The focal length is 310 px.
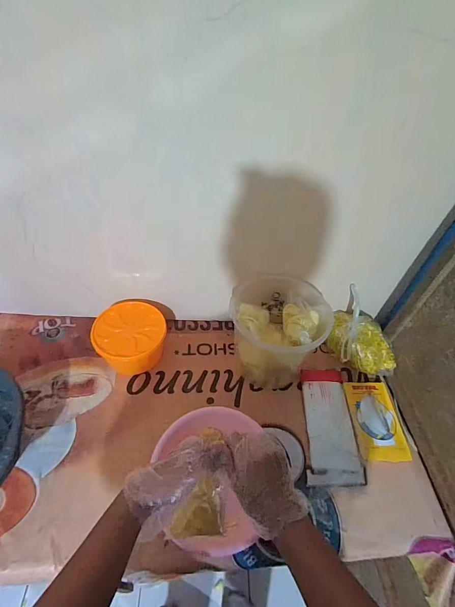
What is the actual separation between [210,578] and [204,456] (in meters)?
1.048

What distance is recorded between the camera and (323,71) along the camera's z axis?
24.10 inches

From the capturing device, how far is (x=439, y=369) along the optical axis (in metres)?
0.745

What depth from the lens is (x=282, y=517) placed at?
0.431m

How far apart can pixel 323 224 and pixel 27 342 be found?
2.944 feet

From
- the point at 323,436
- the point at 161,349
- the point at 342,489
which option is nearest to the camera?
the point at 342,489

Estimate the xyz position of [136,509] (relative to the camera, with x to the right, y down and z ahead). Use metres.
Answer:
(-0.118, 0.267, 0.405)

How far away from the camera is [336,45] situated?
1.916ft

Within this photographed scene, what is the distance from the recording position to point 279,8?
547 millimetres

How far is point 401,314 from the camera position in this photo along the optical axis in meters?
0.867

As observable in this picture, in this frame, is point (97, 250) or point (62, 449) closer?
point (62, 449)

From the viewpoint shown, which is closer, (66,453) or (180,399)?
(66,453)

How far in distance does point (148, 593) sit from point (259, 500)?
1.068m

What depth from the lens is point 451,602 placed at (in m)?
0.687

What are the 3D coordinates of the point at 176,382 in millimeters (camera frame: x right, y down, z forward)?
(-143, 222, 883)

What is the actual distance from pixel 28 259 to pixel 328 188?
0.791 metres

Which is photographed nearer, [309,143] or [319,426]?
[309,143]

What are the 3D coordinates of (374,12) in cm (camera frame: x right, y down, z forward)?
(25.8, -51.0, 55.0)

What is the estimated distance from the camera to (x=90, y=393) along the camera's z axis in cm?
83.9

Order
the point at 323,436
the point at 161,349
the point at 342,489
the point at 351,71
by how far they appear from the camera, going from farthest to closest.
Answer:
1. the point at 161,349
2. the point at 323,436
3. the point at 342,489
4. the point at 351,71

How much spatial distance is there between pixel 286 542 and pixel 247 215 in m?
0.631

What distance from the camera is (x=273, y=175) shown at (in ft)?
2.307

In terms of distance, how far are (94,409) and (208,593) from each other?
88.9 centimetres
